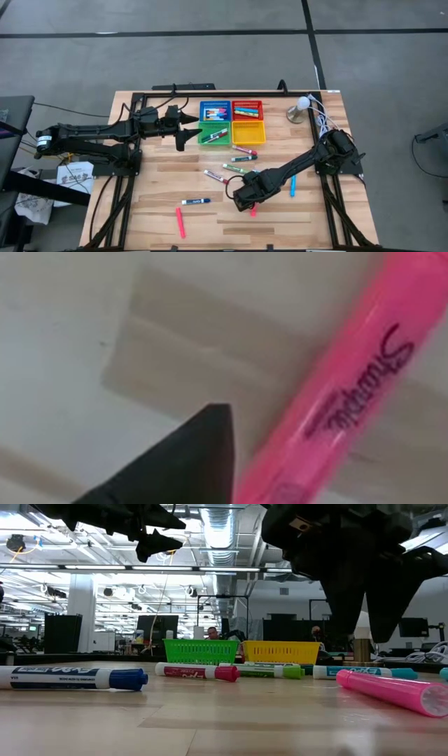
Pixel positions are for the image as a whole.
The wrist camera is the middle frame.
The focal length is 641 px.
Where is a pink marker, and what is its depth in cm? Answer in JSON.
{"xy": [378, 359], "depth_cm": 13.8}
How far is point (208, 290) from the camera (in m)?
0.152
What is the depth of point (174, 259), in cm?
15.0
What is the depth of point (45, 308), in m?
0.160
